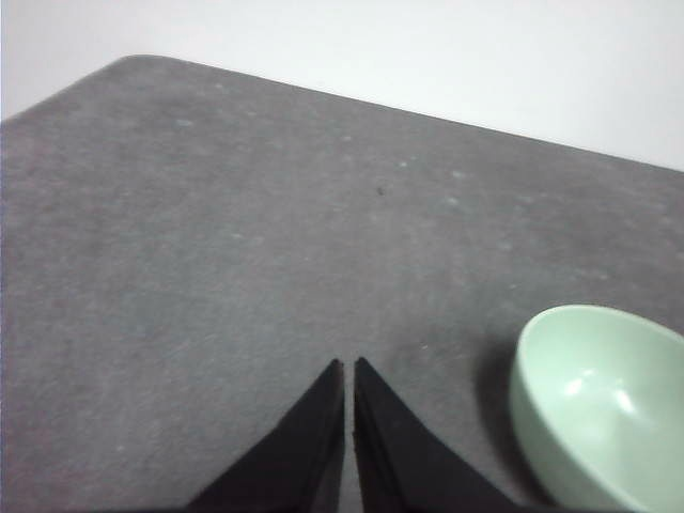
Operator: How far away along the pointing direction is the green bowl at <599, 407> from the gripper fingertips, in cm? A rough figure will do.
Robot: 14
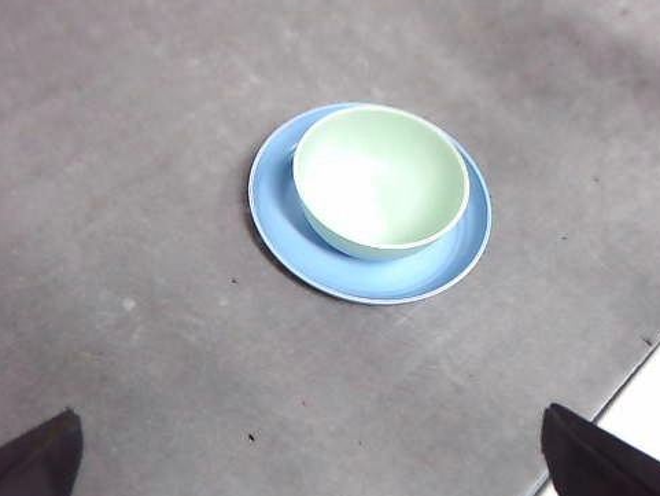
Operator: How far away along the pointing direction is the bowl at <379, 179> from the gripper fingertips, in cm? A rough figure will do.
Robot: 44
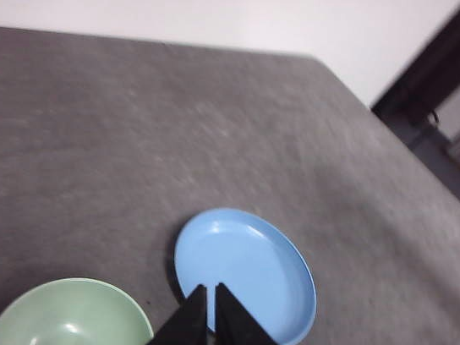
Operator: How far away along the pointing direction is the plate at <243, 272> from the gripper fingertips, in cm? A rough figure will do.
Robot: 34
